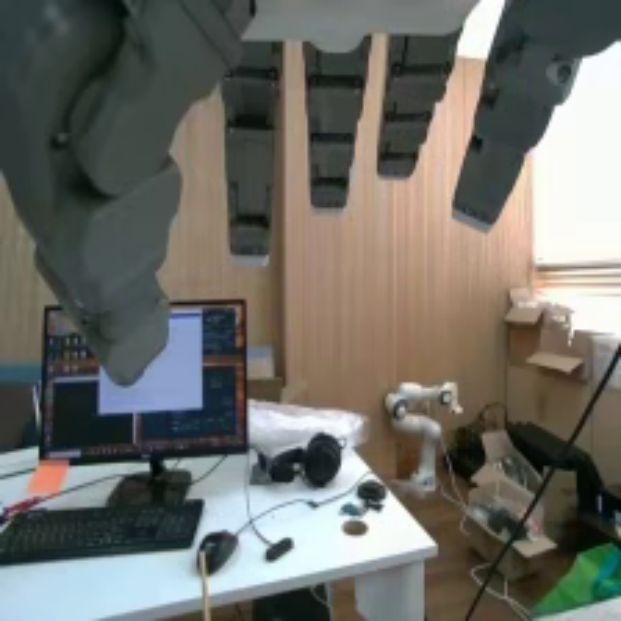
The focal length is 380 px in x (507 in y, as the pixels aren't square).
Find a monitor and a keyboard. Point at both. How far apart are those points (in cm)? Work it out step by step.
Monitor: pixel (189, 403), depth: about 103.4 cm
Keyboard: pixel (34, 536), depth: about 83.8 cm
Offset across the image: about 33.9 cm
Depth offset = 103.4 - 83.8 = 19.6 cm
Straight-line distance = sqrt(offset across the image^2 + depth offset^2) = sqrt(33.9^2 + 19.6^2) = 39.2 cm
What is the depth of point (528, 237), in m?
3.246
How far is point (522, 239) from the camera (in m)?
3.231
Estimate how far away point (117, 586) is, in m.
0.714
